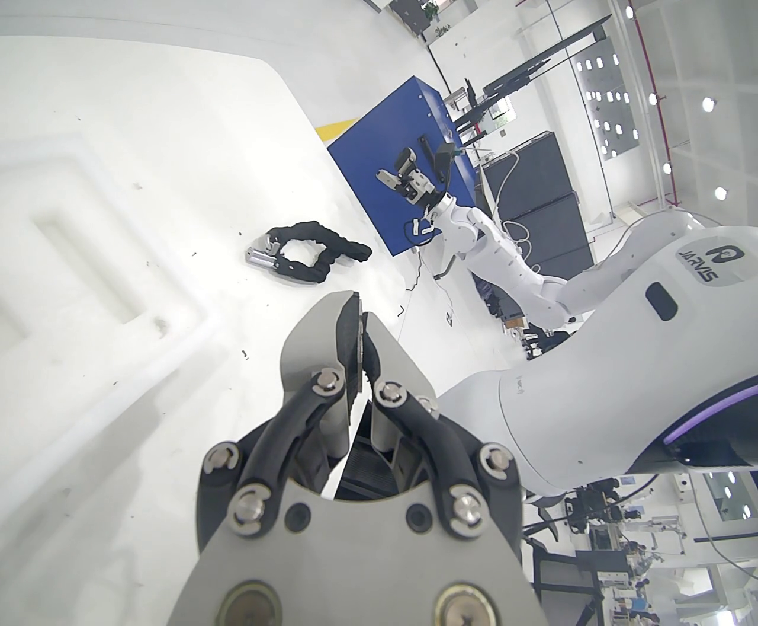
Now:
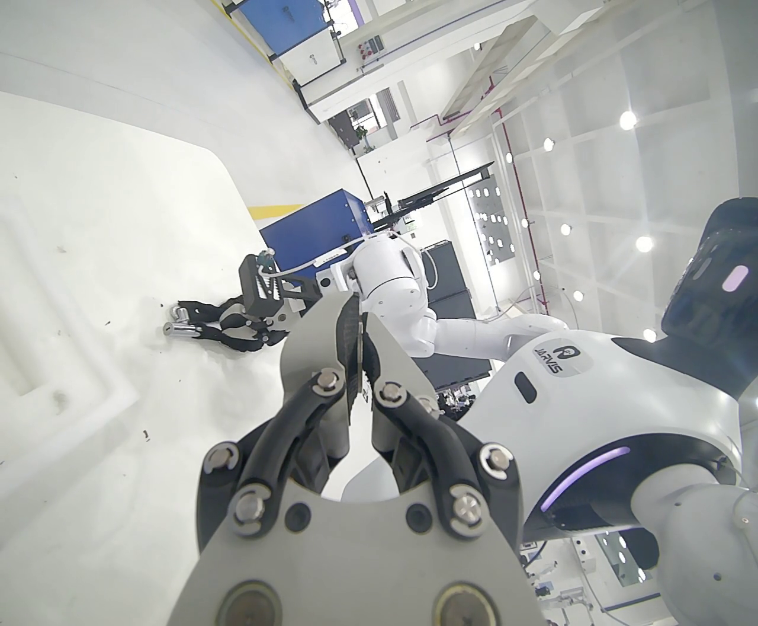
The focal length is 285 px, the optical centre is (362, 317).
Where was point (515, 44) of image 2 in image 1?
out of view
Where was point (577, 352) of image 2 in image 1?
[740, 253]
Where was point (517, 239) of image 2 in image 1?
[642, 121]
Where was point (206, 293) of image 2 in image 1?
[282, 216]
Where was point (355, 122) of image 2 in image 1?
[423, 1]
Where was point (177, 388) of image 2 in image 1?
[266, 312]
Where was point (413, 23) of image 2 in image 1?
out of view
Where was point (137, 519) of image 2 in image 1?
[245, 426]
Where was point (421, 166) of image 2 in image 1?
[510, 39]
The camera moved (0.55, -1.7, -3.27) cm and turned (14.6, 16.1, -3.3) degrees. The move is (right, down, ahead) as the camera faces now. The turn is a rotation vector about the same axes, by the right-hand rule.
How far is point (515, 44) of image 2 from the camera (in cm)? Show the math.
Same point in image 1: out of view, so can't triangulate
Depth: about 477.3 cm
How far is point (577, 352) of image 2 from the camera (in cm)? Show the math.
Same point in image 1: (740, 253)
Lens distortion: too large to triangulate
Depth: about 40.2 cm
